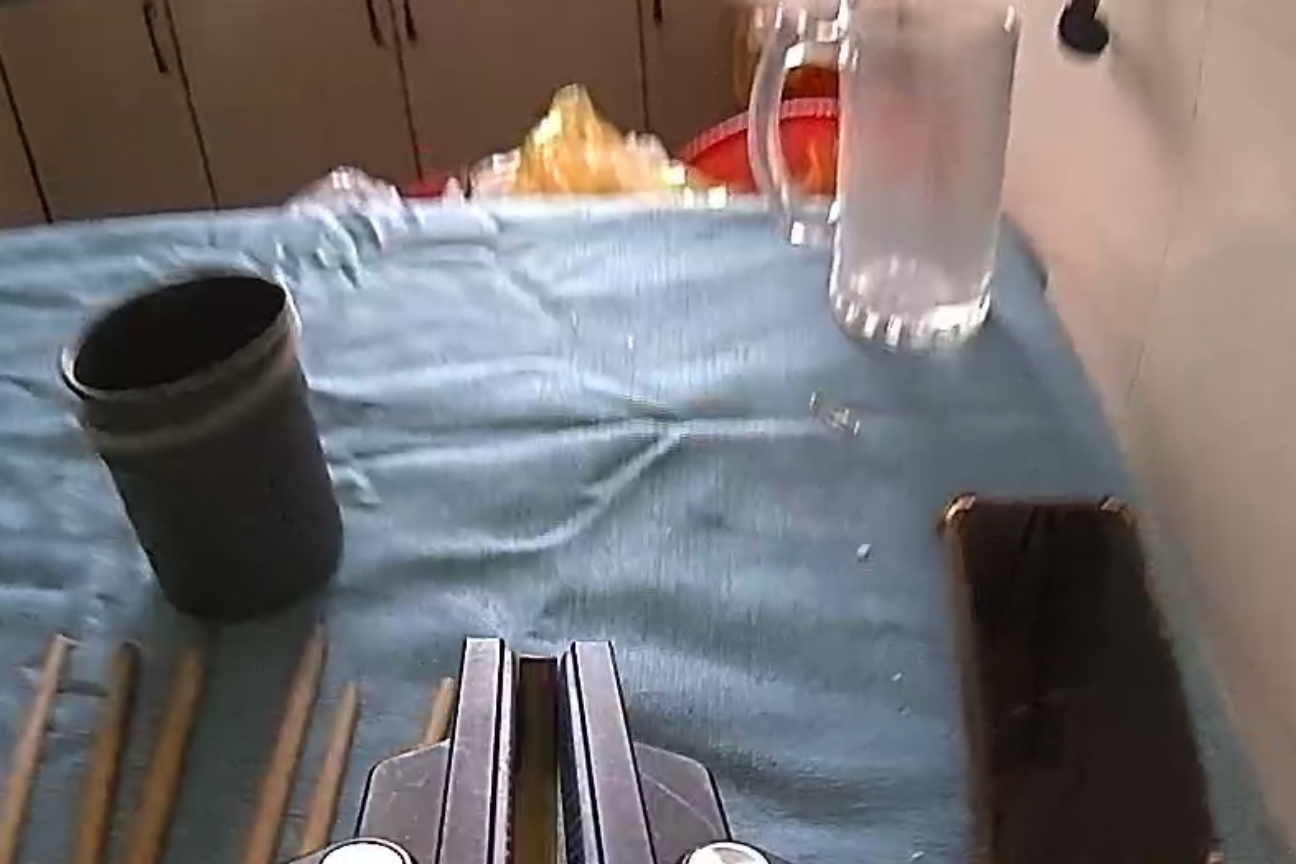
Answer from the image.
Prompt: Measured side to side, is the dark holder cup larger than 10 centimeters? Write 1 for yes and 0 for no.
Response: 0

Prompt: Checking: how far is the dark holder cup from my camera right now (centimeters)?
Response: 30.0

Prompt: Work out whether the blue cloth or the black phone is the more distant one.
Response: blue cloth

